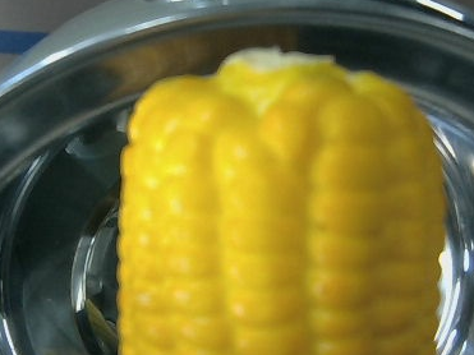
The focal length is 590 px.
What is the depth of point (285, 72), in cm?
10.1
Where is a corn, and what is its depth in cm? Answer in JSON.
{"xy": [280, 241], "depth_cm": 9.2}
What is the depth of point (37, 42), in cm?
25.7
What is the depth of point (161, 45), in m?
0.14
